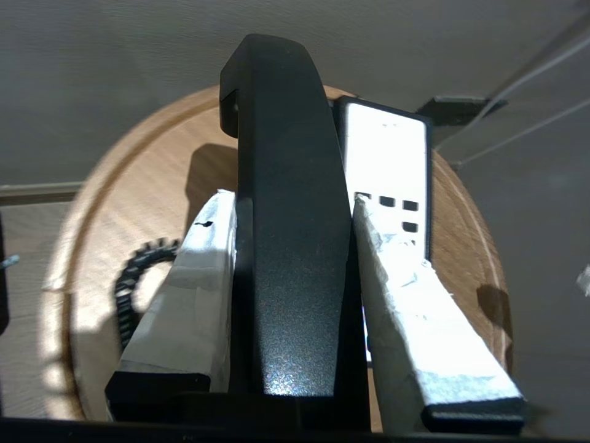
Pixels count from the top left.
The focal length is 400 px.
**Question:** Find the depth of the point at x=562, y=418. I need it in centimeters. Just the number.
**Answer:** 93.1

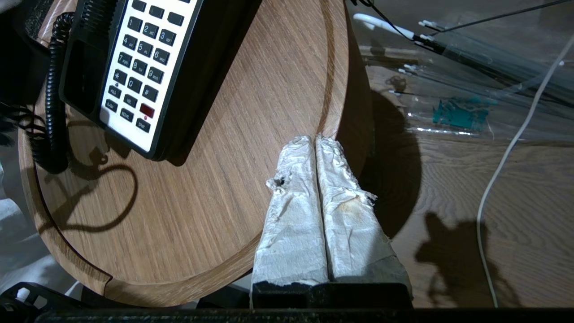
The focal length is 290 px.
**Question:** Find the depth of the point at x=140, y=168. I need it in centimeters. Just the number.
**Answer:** 27.7

